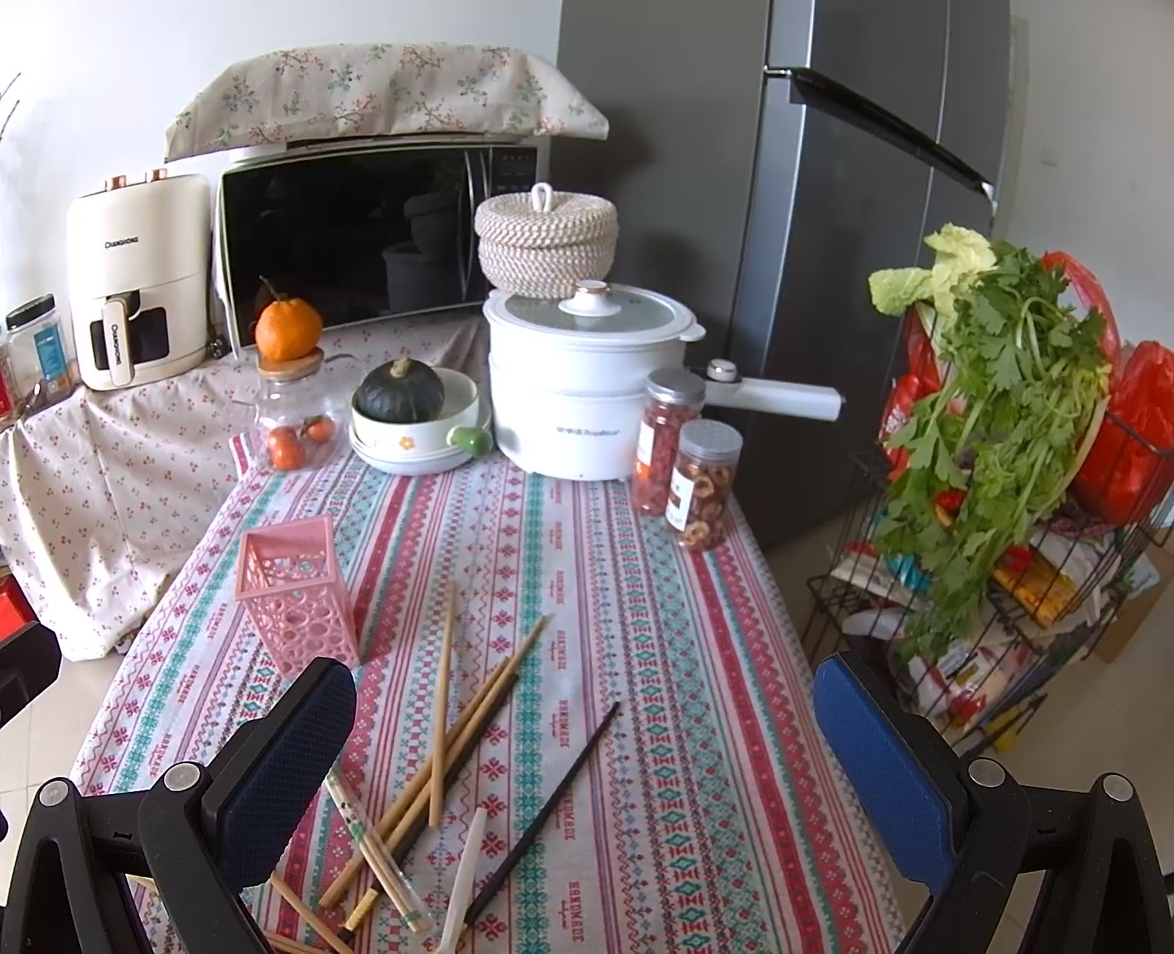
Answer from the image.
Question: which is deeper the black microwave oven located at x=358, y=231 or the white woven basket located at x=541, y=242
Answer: the black microwave oven

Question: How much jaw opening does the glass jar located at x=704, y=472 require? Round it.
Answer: 2 inches

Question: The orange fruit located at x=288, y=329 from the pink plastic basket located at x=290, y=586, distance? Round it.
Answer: 14 inches

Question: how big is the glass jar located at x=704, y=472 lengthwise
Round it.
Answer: 5 inches

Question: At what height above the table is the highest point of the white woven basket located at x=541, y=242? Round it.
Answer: 12 inches

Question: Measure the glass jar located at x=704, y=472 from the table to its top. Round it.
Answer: 5 inches

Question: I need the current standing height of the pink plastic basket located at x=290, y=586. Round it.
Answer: 4 inches

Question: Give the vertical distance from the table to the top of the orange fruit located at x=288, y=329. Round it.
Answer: 8 inches

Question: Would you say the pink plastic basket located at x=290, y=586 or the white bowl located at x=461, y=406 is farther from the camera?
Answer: the white bowl

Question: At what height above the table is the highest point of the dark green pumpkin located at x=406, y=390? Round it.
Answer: 5 inches

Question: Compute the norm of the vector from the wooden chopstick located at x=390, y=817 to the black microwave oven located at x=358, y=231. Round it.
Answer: 27 inches

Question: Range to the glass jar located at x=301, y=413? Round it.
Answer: 24 inches

